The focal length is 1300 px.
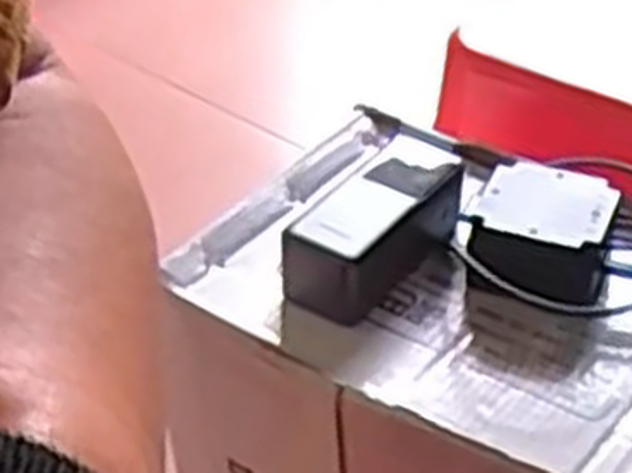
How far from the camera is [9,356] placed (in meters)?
0.214

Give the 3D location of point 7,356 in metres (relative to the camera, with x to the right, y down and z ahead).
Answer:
(-0.050, 0.020, 0.214)

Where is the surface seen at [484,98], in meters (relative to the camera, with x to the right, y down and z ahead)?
(0.125, -0.102, 0.954)

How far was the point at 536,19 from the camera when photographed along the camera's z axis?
1.939m

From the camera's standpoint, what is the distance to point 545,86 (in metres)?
0.913

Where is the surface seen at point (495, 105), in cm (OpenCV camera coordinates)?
(13.2, -9.7, 95.1)

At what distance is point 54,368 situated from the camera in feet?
0.710

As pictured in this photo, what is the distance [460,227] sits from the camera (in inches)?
31.75

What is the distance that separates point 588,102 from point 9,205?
0.694 metres

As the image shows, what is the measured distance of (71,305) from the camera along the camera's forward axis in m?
0.235

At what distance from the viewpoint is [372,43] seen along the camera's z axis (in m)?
2.128

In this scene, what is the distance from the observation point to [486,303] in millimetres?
765

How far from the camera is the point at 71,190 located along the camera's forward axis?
0.869 feet
